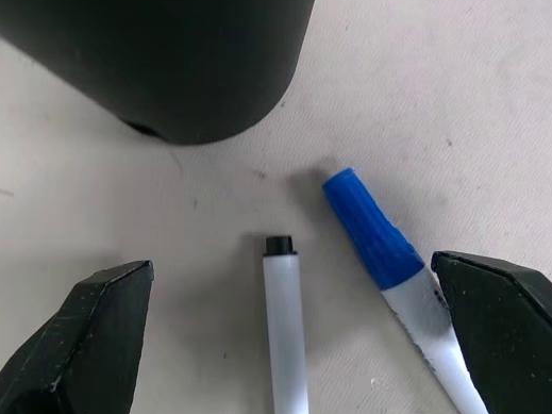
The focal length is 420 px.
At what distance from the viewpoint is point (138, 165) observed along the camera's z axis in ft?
0.385

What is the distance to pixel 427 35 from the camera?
127 mm

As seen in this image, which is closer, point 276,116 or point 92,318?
point 92,318

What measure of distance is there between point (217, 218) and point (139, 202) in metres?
0.022

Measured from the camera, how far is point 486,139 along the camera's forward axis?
12.3 centimetres

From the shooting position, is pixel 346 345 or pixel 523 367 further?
pixel 346 345

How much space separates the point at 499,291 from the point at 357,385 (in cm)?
4.8

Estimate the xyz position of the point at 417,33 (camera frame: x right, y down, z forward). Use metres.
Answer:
(0.041, -0.051, 0.127)

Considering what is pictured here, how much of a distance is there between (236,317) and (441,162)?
0.072m

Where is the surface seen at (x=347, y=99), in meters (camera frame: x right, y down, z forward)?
(0.020, -0.031, 0.122)

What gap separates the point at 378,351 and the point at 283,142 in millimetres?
63

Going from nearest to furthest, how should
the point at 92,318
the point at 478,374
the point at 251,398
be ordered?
the point at 92,318, the point at 478,374, the point at 251,398

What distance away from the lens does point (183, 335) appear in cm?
11.1

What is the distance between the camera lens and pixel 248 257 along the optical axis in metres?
0.115

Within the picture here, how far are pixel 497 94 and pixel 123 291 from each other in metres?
0.115

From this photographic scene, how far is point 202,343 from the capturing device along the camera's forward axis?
0.111 meters

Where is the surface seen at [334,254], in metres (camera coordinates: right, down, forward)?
(0.016, 0.013, 0.116)

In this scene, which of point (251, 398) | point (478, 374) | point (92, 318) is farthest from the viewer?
point (251, 398)

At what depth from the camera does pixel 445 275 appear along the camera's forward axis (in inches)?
3.92

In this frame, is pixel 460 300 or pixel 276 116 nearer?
pixel 460 300

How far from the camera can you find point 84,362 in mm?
62

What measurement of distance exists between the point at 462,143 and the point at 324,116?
40 millimetres

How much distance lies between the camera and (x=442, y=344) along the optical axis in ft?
0.344
